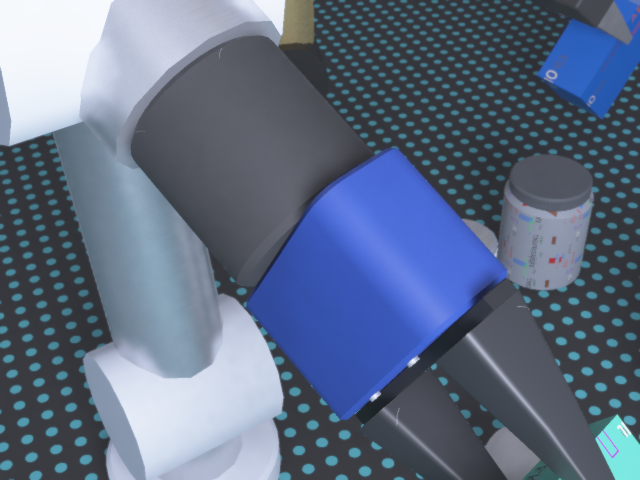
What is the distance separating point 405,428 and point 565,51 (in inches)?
33.74

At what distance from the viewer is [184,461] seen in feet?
2.439

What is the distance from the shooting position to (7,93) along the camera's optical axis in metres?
0.355

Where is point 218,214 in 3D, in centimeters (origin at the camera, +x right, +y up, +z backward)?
(-3.7, 0.9, -35.9)

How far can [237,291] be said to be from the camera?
1.019 metres

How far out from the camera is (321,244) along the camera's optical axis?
0.343 m

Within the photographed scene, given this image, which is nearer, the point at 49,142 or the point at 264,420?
the point at 264,420

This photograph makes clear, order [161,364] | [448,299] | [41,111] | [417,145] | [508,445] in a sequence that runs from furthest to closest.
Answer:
[417,145] > [508,445] > [161,364] > [41,111] > [448,299]

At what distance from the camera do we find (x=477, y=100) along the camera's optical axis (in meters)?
1.304

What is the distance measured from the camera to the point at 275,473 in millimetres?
813

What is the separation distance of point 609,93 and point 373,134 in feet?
0.957

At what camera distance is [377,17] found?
4.926 feet

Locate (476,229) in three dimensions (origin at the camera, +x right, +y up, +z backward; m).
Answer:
(0.143, 0.010, -0.895)

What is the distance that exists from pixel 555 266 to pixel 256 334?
1.211ft

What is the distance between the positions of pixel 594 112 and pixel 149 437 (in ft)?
2.366

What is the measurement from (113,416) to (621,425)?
0.474 m

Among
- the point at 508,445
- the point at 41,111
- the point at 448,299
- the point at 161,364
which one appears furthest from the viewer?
the point at 508,445

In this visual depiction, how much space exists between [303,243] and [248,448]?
497 millimetres

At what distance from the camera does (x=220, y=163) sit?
354 millimetres

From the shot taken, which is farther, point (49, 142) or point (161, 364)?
point (49, 142)

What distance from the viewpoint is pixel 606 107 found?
3.929ft

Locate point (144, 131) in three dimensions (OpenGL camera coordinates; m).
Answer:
(-0.066, 0.041, -0.368)
